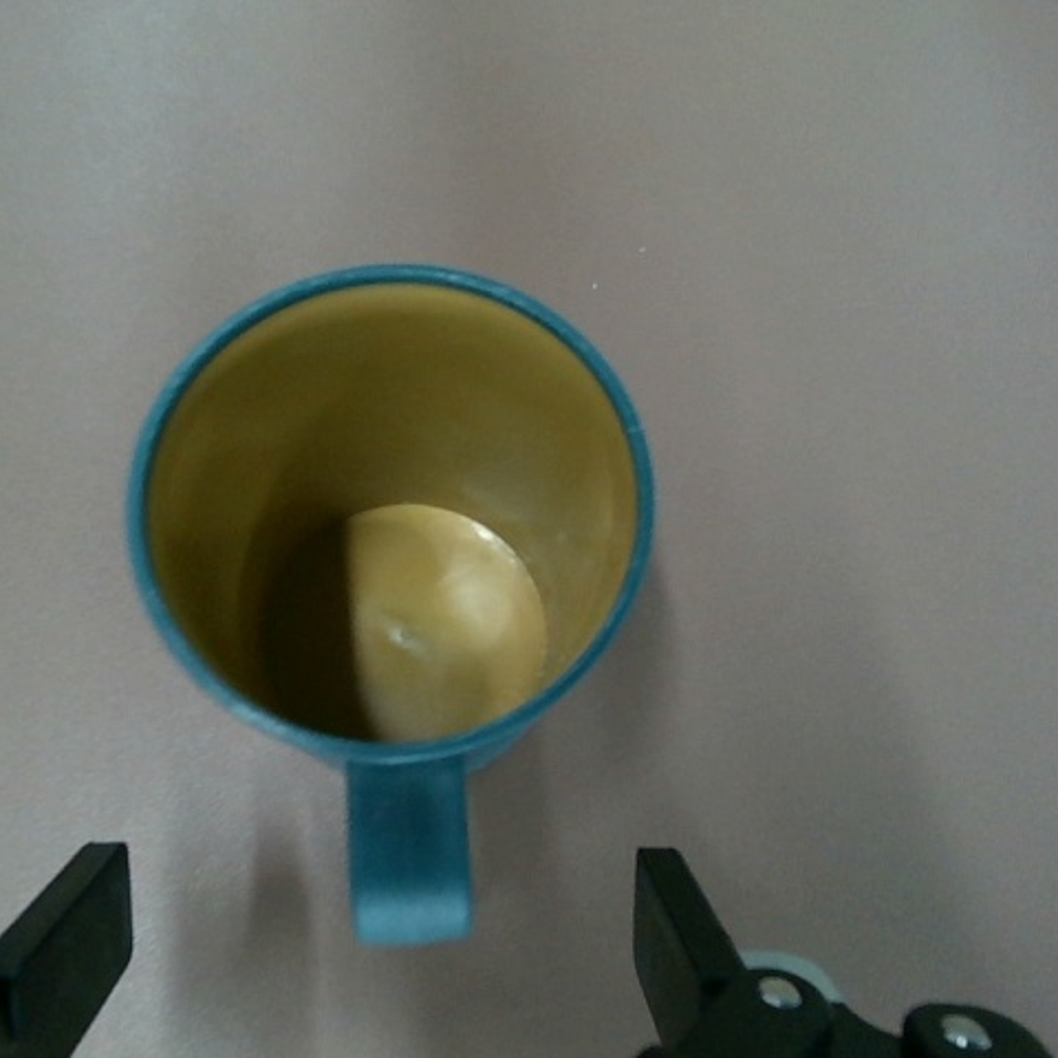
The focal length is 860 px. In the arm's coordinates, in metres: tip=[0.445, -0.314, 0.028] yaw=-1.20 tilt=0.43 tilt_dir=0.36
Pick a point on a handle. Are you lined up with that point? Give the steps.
Handle: pixel (408, 851)
Spot straight below the gripper: (387, 861)
Offset right in the image ≈ 0.005 m
Offset up in the image ≈ 0.001 m
Image right, in the arm's axes = (cos(yaw), sin(yaw)) = (cos(-1.20), sin(-1.20)) = (0.362, -0.932)
Image up, in the arm's axes = (-sin(yaw), cos(yaw)) = (0.932, 0.362)
Move = offset right × image right + offset up × image up = 0.005 × (0.362, -0.932) + 0.001 × (0.932, 0.362) = (0.003, -0.004) m
New position = tip + move = (0.445, -0.314) + (0.003, -0.004) = (0.448, -0.318) m
Distance to move = √(0.003² + (-0.004)²) = 0.005 m
Lined up (within 0.02 m)? 0.005 < 0.02, so yes
